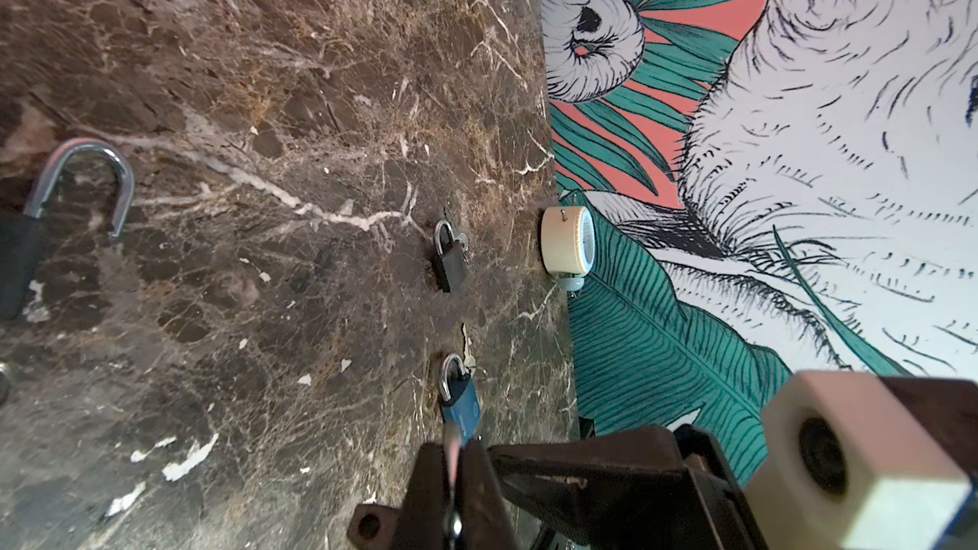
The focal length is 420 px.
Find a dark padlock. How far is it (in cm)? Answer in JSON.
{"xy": [450, 268], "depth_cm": 32.7}
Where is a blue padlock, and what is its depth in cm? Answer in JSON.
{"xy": [459, 395], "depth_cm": 31.8}
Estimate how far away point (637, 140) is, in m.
0.65
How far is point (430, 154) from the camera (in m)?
0.34
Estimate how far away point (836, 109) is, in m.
0.54
